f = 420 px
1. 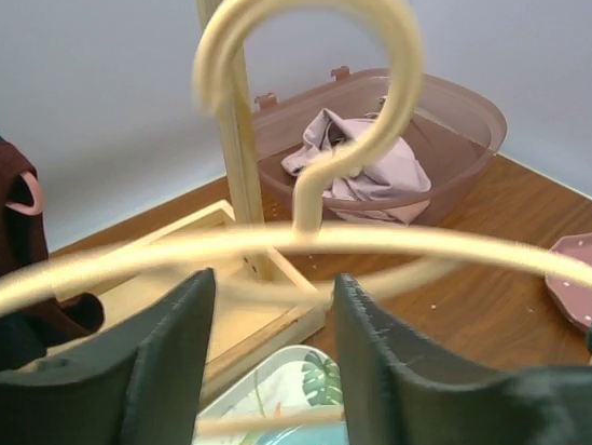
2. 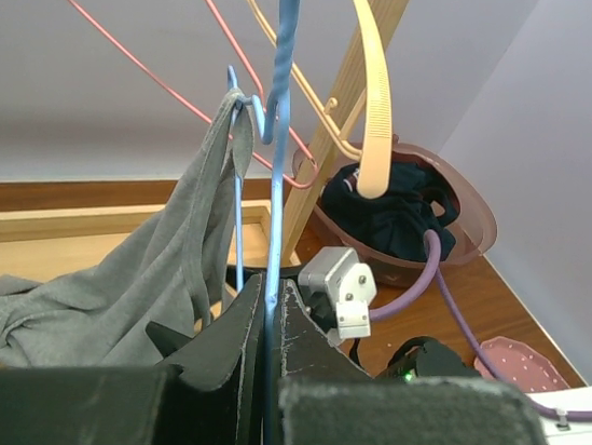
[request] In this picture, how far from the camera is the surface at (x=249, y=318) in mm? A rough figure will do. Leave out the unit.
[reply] 101
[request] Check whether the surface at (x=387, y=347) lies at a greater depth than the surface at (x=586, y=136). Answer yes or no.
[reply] no
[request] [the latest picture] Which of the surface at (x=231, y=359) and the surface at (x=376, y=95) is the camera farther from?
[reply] surface at (x=376, y=95)
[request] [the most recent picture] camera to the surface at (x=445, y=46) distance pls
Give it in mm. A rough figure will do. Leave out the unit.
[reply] 868
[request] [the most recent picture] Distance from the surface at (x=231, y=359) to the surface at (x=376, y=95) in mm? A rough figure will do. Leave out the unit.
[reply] 265
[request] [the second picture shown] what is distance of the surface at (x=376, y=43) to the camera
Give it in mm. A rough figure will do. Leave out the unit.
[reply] 311
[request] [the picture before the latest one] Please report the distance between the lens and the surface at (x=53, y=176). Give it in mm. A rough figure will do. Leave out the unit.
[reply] 616
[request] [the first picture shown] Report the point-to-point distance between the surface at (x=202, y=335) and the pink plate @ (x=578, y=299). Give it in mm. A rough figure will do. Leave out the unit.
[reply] 558
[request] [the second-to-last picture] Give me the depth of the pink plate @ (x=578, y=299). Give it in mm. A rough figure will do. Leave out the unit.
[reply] 527
